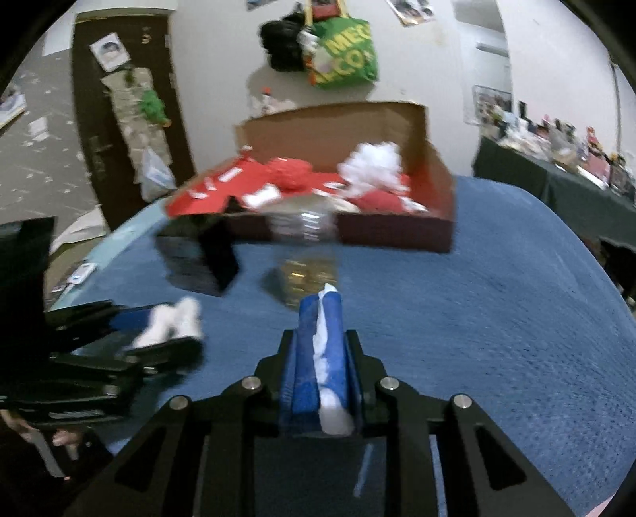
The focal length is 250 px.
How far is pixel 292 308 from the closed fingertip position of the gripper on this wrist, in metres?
0.062

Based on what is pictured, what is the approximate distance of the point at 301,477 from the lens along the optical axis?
3.54 inches

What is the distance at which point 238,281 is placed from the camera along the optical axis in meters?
0.222

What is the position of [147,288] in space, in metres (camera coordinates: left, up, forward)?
(0.199, -0.015, 0.232)

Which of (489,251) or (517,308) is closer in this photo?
(517,308)

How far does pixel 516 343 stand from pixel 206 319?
243 mm

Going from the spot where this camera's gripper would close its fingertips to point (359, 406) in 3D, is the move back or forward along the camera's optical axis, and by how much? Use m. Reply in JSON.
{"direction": "back", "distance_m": 0.056}

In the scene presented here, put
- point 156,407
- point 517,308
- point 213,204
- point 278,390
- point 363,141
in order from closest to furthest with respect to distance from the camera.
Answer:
point 278,390 → point 156,407 → point 517,308 → point 213,204 → point 363,141

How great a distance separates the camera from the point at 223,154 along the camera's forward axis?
54.86 inches

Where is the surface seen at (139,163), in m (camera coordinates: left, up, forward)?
(1.010, 0.638, 0.990)

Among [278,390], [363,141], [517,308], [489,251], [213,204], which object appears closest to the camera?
[278,390]

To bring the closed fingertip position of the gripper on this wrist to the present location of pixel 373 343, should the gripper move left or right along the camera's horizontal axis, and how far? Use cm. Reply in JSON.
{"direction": "right", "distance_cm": 3.5}

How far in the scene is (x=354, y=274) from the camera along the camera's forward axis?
0.680 feet

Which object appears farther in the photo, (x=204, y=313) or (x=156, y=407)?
(x=204, y=313)

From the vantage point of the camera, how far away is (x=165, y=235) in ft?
0.603

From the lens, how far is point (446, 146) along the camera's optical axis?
40.56 inches

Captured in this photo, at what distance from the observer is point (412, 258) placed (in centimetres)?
21.4

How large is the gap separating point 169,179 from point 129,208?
292 mm

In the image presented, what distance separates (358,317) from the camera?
0.559 ft

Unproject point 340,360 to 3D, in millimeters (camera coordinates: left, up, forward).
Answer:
(-9, -36, 99)

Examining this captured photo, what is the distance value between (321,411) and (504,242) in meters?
0.265

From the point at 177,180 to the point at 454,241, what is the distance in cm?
169.2

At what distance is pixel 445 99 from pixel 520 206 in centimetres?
101.7

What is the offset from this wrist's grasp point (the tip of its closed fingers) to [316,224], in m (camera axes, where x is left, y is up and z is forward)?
(0.002, 0.069, 0.022)

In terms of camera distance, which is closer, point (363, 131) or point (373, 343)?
point (373, 343)

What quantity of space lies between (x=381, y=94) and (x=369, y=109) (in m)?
0.902

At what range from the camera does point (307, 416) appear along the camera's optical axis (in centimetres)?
8.2
